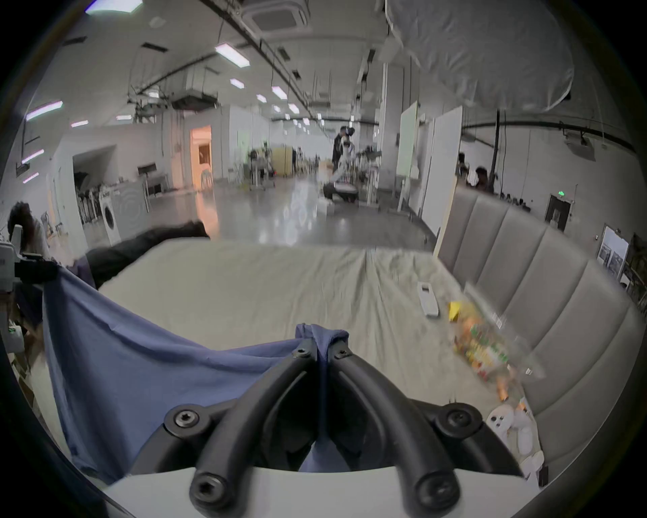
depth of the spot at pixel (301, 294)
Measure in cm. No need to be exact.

58 cm.

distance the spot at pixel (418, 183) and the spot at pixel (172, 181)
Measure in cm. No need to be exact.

774 cm.

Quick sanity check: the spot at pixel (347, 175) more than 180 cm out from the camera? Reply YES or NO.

YES.

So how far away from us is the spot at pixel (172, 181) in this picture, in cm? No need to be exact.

521 cm.

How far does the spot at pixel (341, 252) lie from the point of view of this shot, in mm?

829 mm.

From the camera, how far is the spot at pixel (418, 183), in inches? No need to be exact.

125 in.

